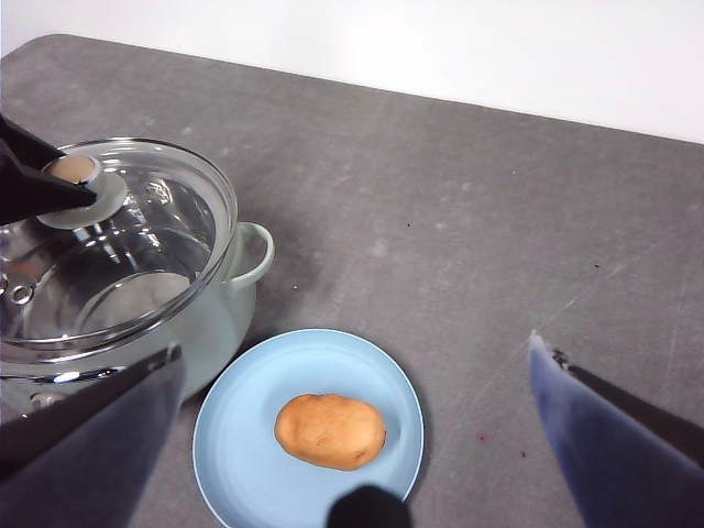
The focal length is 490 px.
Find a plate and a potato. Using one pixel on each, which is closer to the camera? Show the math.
Plate: pixel (253, 419), depth: about 46.2 cm
Potato: pixel (329, 430), depth: about 40.4 cm
Depths: 40.4 < 46.2
Closer to the camera: potato
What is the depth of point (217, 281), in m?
0.414
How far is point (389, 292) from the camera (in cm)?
55.9
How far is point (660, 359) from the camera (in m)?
0.502
